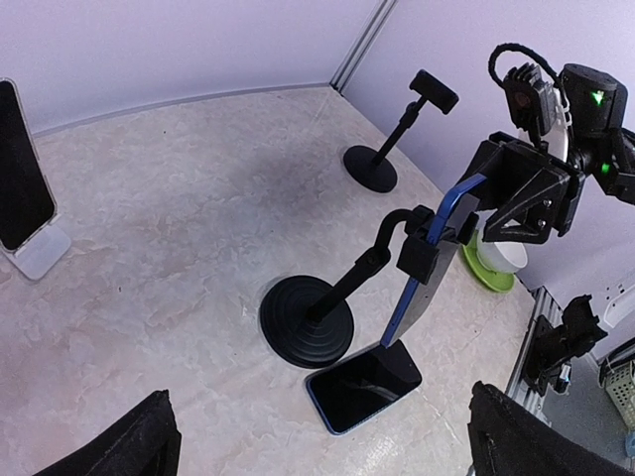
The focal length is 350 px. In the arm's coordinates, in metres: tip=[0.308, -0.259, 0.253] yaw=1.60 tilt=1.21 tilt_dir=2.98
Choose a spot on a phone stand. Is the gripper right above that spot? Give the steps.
Phone stand: pixel (38, 255)
Going straight down, the gripper lands at: (205, 458)
Error right in the image ≈ -0.212 m
Error up in the image ≈ 0.153 m
Image right, in the arm's axes = (cos(yaw), sin(yaw)) = (cos(1.60), sin(1.60)) = (-0.029, 1.000)
Image up, in the arm's axes = (-sin(yaw), cos(yaw)) = (-1.000, -0.029)
Move = error right · image right + error up · image up = -0.212 · (-0.029, 1.000) + 0.153 · (-1.000, -0.029) = (-0.147, -0.216) m
New position = tip + move = (0.308, -0.259) + (-0.147, -0.216) = (0.161, -0.475) m
Length of the move = √((-0.147)² + (-0.216)²) = 0.261 m
Lined up (within 0.02 m)? 0.261 ≥ 0.02, so no
